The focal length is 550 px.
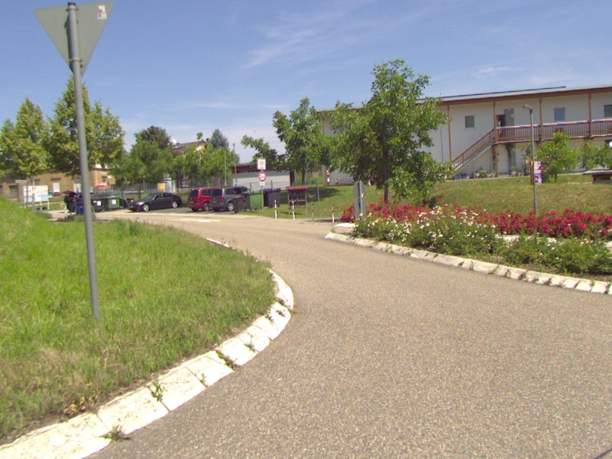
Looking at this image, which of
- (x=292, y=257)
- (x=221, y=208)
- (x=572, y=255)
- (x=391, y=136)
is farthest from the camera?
(x=221, y=208)

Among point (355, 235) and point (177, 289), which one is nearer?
point (177, 289)

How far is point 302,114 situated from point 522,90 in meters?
18.8

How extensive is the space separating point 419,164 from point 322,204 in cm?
1063

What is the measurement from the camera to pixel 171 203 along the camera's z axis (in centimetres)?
4665

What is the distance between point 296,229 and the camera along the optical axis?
22418 mm

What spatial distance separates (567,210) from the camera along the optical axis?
20156 millimetres

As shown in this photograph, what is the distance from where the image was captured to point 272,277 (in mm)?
8589

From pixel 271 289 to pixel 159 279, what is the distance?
168 centimetres

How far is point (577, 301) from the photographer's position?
28.6ft

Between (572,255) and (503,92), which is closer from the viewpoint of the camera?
(572,255)

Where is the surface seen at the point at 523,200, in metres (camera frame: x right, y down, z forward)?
(9.17, -1.19, 24.18)

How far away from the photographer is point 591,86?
45.3m

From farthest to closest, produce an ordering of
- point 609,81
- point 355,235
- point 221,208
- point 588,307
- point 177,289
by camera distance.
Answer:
point 609,81 → point 221,208 → point 355,235 → point 588,307 → point 177,289

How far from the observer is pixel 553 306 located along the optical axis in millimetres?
8182

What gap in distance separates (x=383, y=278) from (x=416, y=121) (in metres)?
16.5

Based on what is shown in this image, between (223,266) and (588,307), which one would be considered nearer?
(588,307)

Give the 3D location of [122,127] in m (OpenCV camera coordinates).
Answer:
(-10.13, -5.43, 29.66)

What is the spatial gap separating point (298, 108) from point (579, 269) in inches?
1228

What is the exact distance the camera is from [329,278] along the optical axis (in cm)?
1017

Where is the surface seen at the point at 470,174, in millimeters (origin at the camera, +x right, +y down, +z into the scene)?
(13866, -4564, 47861)

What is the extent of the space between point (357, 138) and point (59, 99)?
16338mm

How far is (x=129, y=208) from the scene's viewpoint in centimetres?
4505
